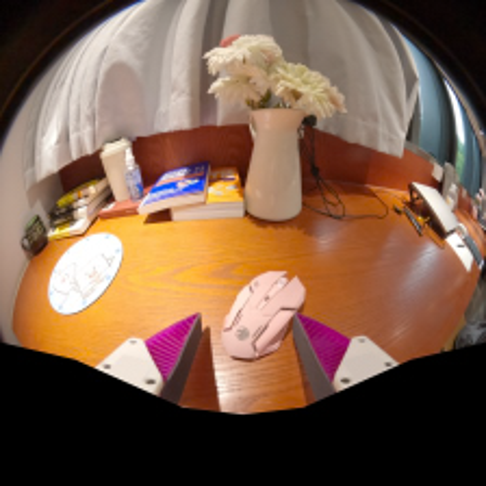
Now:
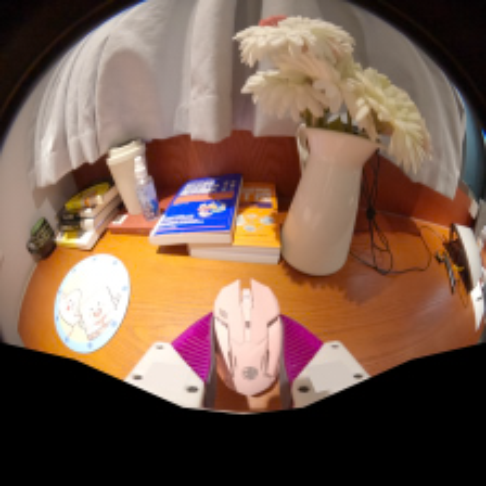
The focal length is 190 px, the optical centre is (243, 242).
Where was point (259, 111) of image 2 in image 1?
[219, 105]
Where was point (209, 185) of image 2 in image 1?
[183, 171]
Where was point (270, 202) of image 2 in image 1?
[233, 177]
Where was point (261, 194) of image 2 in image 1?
[226, 173]
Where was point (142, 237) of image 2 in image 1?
[129, 216]
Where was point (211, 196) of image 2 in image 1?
[186, 177]
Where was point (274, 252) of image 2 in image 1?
[239, 206]
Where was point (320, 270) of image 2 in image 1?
[278, 215]
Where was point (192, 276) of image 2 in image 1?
[175, 233]
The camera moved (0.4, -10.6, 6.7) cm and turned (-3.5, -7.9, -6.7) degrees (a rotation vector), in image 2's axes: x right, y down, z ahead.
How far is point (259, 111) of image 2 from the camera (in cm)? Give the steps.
Same point in image 1: (219, 105)
Lens distortion: too large to triangulate
Depth ≈ 24.6 cm
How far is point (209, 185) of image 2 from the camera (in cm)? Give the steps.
Same point in image 1: (183, 171)
Lens distortion: too large to triangulate
Depth ≈ 40.0 cm
